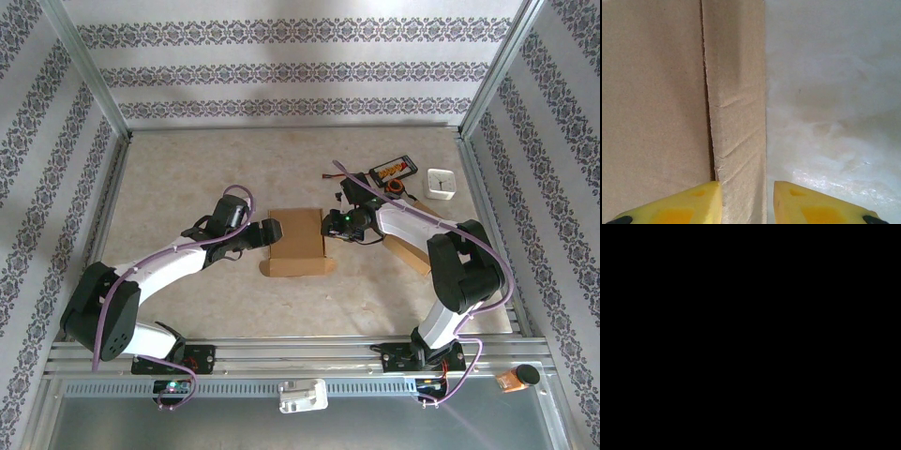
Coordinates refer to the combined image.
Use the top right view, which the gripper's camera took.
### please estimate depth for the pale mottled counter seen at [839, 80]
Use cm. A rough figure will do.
~11 cm.

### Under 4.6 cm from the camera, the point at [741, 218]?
No.

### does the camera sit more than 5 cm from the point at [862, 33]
Yes.

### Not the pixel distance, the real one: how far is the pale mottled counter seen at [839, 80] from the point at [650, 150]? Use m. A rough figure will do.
~0.10 m.

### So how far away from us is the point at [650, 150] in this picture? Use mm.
~110 mm.

